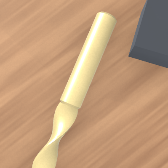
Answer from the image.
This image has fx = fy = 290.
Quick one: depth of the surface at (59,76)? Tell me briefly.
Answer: Maybe 177 mm.
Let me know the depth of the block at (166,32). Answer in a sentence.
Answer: That's 147 mm.
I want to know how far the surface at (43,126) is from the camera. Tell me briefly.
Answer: Depth: 175 mm.
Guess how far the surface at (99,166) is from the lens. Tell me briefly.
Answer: About 171 mm.
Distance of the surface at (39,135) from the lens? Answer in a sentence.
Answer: Its depth is about 175 mm.
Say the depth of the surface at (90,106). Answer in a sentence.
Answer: That's 175 mm.
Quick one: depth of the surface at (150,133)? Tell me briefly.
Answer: Close to 171 mm.
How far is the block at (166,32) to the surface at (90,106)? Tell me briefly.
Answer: Best guess: 63 mm.
